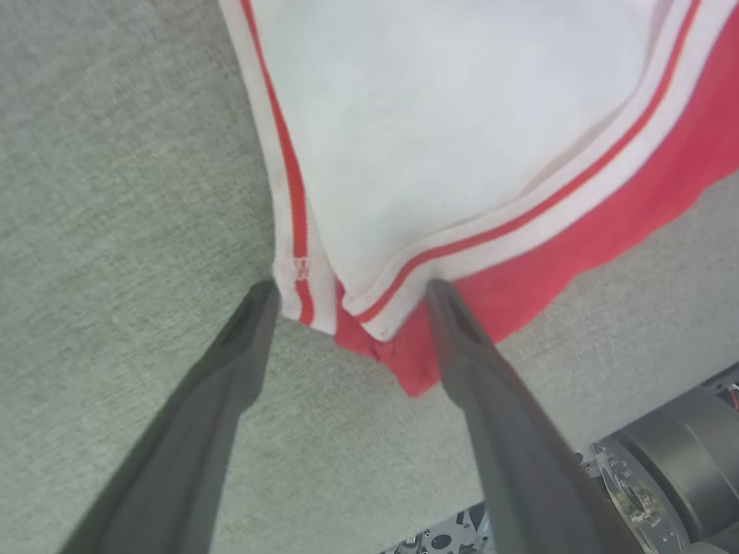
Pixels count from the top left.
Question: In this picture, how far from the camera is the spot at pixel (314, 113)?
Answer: about 3.5 inches

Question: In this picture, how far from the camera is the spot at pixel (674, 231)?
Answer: about 4.8 inches

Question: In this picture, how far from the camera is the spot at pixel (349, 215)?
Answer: about 4.0 inches

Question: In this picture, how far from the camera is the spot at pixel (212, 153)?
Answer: about 3.6 inches

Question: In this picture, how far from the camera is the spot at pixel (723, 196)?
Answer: about 4.7 inches

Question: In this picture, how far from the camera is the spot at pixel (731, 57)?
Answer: about 3.8 inches

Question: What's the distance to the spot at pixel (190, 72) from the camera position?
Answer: about 3.3 inches

